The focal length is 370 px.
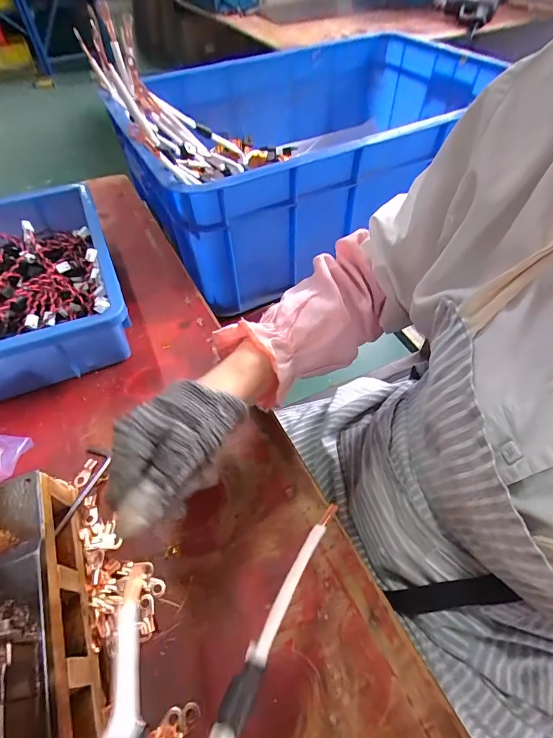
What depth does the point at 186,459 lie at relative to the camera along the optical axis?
22.7cm

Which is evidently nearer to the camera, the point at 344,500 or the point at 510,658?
the point at 510,658

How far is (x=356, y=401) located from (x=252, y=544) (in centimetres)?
25.6

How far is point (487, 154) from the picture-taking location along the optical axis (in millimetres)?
204

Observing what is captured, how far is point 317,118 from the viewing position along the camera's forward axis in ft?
2.303

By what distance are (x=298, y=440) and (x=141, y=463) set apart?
1.039 ft

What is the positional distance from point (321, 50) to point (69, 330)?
0.654 metres

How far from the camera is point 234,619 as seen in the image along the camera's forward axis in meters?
0.266

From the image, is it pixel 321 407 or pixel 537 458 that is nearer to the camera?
pixel 537 458

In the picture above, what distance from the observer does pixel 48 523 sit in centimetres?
25.3

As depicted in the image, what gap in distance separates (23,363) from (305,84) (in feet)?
2.139

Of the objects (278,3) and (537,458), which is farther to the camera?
(278,3)

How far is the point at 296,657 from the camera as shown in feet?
0.812

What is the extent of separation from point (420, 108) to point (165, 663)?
85.9cm

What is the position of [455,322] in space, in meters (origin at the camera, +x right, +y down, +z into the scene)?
(0.116, -0.030, 0.240)

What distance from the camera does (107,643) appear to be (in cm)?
25.7

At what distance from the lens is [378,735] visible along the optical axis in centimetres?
22.6

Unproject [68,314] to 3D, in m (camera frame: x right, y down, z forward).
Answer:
(-0.225, -0.058, 0.399)

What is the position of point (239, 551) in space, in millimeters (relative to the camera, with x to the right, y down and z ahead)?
(-29, 143, 291)

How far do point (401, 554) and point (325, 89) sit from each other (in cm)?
76.1

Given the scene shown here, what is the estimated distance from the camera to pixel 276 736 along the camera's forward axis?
0.741 ft

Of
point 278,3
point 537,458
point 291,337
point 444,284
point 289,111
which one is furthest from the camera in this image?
point 278,3

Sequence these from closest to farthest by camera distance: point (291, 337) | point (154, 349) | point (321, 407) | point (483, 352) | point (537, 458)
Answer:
point (537, 458), point (483, 352), point (291, 337), point (154, 349), point (321, 407)
